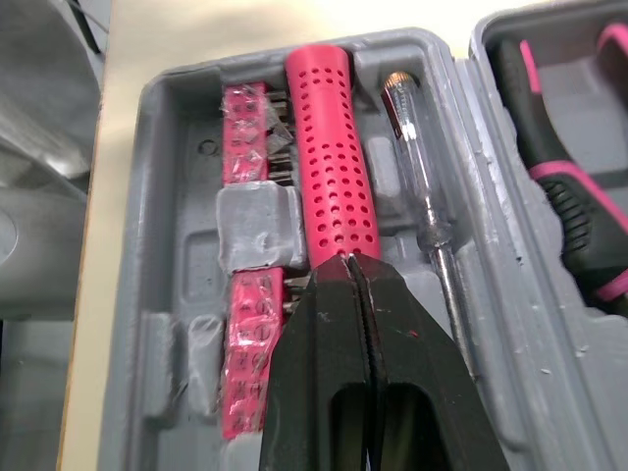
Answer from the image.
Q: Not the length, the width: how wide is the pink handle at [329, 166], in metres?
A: 0.022m.
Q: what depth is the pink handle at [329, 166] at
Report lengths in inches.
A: 4.9in.
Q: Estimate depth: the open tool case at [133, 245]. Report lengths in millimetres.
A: 129mm.
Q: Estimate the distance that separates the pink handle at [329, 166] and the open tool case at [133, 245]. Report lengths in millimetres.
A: 71mm.
